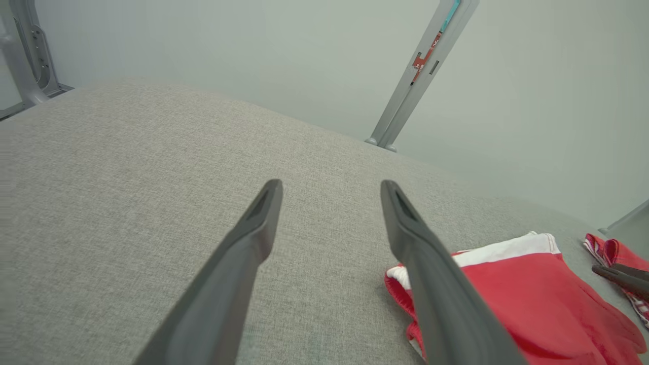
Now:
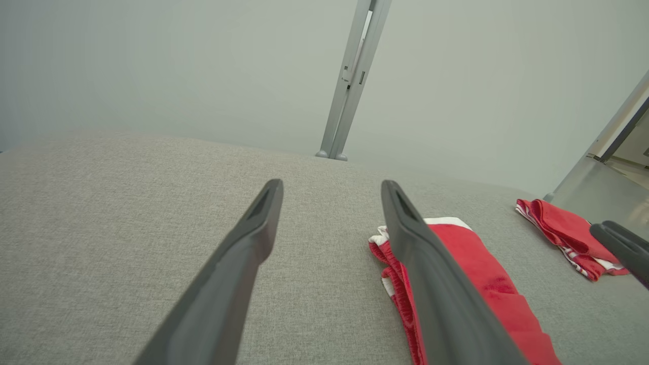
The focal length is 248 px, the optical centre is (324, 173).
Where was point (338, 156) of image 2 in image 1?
[388, 146]
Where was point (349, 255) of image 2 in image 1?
hidden
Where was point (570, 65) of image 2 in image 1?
out of view
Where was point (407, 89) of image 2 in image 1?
[481, 88]
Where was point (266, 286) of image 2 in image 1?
[335, 283]
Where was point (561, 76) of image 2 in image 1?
out of view
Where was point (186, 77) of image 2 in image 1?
[252, 39]
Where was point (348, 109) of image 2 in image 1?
[411, 99]
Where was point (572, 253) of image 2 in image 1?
[643, 307]
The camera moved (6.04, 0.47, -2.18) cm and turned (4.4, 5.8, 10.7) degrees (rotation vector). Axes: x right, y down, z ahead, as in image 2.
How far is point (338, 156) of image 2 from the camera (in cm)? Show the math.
In image 1: (388, 146)
Lens distortion: small
With the camera's turn undone = (388, 146) rotated by (-4.4, -5.8, -10.7) degrees = (357, 157)
Disparity in x = 357 - 338 = 19 px
Pixels from centre = 357 - 324 = 33 px
Depth = (focal length * move right - pixels from centre * move ahead) / disparity = (248 * 6.04 - 33 * (-2.18)) / 19 = (1497.92 - (-71.94)) / 19 = 1569.86 / 19 = 82.6 cm
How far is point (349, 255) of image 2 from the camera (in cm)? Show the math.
In image 1: hidden, so can't triangulate
Depth ~ 27.6 cm
